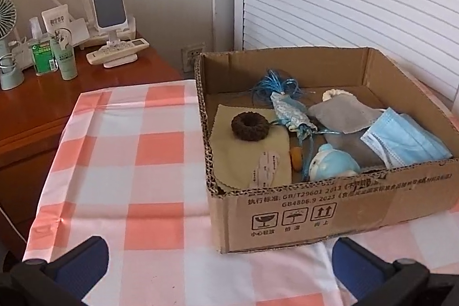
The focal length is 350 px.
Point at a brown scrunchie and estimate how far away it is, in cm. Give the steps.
Location: (250, 126)
Edges: (231, 126), (271, 126)
Size in the image = 271 - 231 = 40 px
Physical size: about 4.3 cm
Depth = focal length * physical size / size in the image = 350 * 4.3 / 40 = 37.6 cm
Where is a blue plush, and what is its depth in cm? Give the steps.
Location: (330, 162)
Edges: (309, 164), (352, 157)
Size in the image = sqrt((352 - 309)^2 + (164 - 157)^2) = 44 px
Physical size: about 4.0 cm
Depth = focal length * physical size / size in the image = 350 * 4.0 / 44 = 31.8 cm
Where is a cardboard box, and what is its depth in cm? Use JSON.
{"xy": [339, 213], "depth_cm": 27.2}
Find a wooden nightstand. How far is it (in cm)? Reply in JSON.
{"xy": [49, 107], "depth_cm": 58.4}
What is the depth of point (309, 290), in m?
0.264
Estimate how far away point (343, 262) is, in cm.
12.3
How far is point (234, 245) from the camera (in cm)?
28.2
